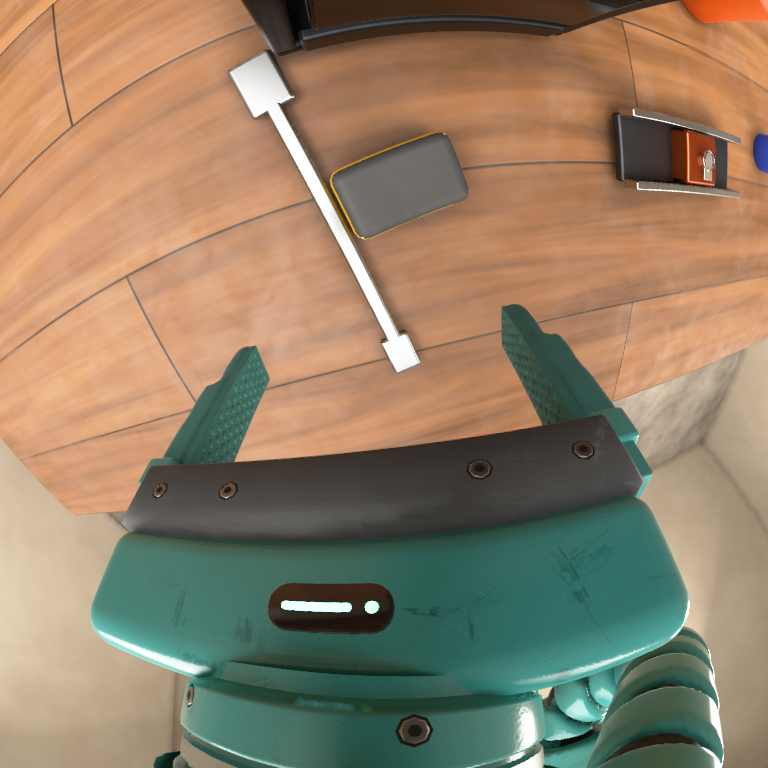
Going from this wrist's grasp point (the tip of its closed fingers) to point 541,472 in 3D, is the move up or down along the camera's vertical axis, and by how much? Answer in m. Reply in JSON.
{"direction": "down", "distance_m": 0.034}

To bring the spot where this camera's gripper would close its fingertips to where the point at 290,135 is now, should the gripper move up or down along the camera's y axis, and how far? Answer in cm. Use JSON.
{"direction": "up", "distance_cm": 13.8}

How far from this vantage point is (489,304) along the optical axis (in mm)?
270

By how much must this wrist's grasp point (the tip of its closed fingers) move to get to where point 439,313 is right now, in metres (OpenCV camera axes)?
(0.047, -0.039, 0.119)

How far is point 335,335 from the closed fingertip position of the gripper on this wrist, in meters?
0.126

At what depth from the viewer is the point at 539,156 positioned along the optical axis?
0.652 ft

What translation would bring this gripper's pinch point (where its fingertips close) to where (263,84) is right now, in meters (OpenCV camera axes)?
(-0.072, -0.168, -0.004)

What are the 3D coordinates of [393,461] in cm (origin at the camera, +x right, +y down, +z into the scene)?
(0.2, 1.5, 6.4)

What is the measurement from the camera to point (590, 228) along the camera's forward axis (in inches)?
9.26

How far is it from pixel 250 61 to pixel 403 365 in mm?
259

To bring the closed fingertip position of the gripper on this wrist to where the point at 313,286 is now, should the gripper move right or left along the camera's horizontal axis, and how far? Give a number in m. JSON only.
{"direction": "left", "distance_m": 0.049}

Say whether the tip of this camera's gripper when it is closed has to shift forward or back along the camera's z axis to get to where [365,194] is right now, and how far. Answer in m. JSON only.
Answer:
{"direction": "forward", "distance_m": 0.032}

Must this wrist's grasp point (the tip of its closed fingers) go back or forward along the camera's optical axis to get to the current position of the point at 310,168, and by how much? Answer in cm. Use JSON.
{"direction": "forward", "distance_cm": 3.5}

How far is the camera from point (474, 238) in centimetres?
23.6

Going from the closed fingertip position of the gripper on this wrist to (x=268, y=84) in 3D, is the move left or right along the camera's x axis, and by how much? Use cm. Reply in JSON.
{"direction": "left", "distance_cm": 6.9}

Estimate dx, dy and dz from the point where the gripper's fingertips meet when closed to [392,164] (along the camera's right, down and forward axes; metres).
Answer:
(0.008, -0.111, 0.022)

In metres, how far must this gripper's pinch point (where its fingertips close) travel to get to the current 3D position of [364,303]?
0.115

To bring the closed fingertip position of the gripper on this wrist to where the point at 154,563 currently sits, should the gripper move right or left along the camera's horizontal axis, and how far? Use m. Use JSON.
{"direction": "left", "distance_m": 0.041}
